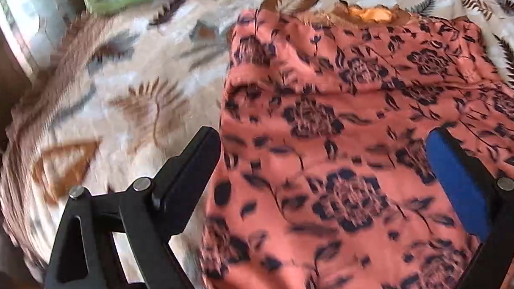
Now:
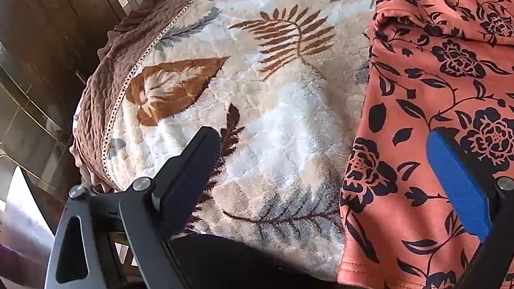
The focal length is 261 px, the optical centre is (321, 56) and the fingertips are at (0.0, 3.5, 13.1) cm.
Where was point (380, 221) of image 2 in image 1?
[240, 287]
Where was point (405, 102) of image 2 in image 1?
[250, 175]
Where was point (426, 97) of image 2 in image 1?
[272, 167]
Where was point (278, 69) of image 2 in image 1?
[139, 151]
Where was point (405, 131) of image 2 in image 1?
[251, 204]
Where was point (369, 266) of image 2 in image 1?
out of view
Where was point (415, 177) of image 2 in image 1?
[267, 247]
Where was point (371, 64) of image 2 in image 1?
[221, 137]
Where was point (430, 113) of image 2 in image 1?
[276, 183]
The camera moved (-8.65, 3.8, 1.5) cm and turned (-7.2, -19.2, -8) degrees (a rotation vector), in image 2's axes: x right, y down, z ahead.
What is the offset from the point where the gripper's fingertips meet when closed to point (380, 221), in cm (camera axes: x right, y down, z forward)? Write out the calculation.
In image 1: (240, 287)
Lens distortion: too large to triangulate
Depth by eye ≈ 17.7 cm
Right of the camera ≈ 4.7 cm
Down from the camera ≈ 13.4 cm
Offset = (right, down, depth) - fingertips = (4.7, 13.4, 17.7) - (0.0, 3.5, 13.1) = (4.7, 9.9, 4.6) cm
If I closed now, would that point be between the fingertips? no
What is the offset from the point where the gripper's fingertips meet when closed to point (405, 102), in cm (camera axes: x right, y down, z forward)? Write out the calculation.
In image 1: (250, 175)
Lens distortion: too large to triangulate
Depth by eye ≈ 25.0 cm
Right of the camera ≈ 8.4 cm
Down from the camera ≈ 4.7 cm
Offset = (right, down, depth) - fingertips = (8.4, 4.7, 25.0) - (0.0, 3.5, 13.1) = (8.4, 1.2, 11.9) cm
If I closed now, would that point be between the fingertips? no
